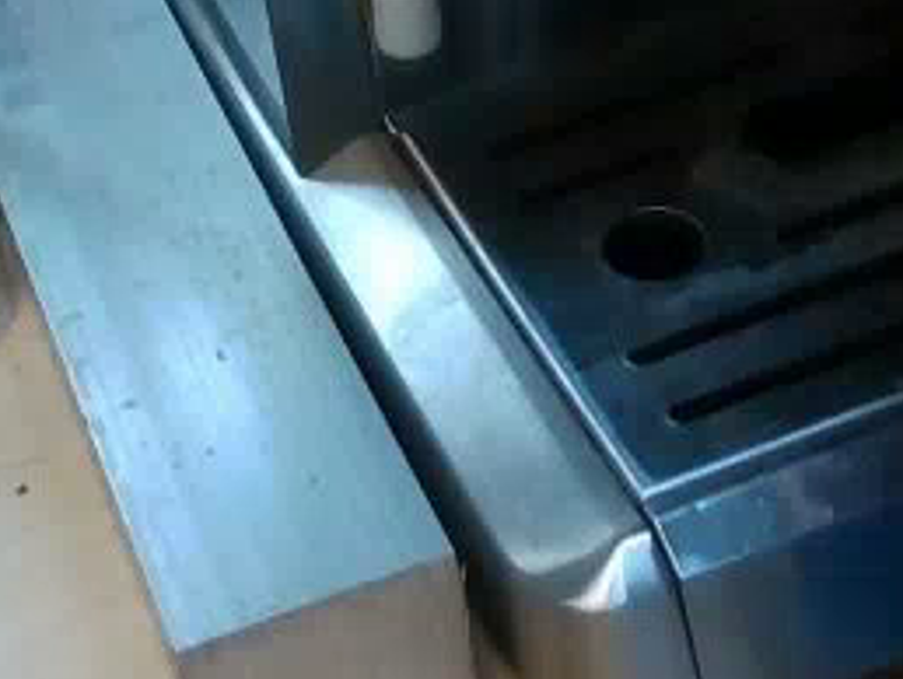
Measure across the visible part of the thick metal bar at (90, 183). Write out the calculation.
True span ≈ 4.9 cm
Edge pixels: (10, 214), (233, 129)
Apparent span = √((233 − 10)² + (214 − 129)²) = 239 px
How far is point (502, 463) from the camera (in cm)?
36.6
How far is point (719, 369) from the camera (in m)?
0.367
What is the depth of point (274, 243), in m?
0.415
